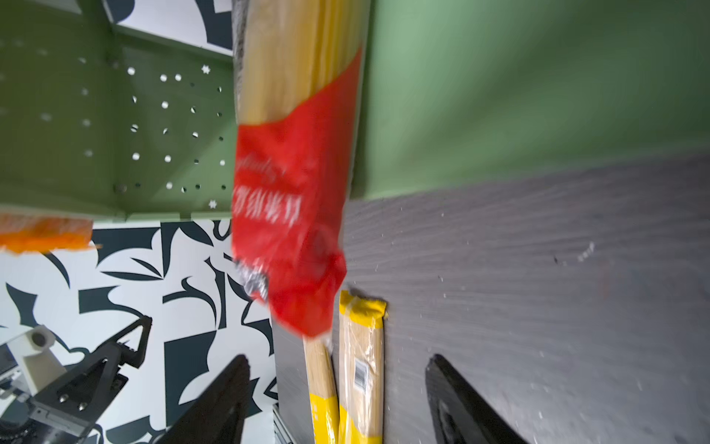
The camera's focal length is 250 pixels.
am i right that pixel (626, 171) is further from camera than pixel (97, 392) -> No.
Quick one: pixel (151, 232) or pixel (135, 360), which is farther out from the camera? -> My answer is pixel (151, 232).
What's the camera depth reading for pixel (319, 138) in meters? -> Maybe 0.110 m.
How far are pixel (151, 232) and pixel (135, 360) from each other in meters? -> About 0.443 m, straight-line.
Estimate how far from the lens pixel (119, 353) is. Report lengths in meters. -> Close to 0.360 m.
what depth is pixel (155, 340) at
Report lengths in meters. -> I'd say 0.693 m.
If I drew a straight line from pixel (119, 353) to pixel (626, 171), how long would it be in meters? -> I get 0.564 m.
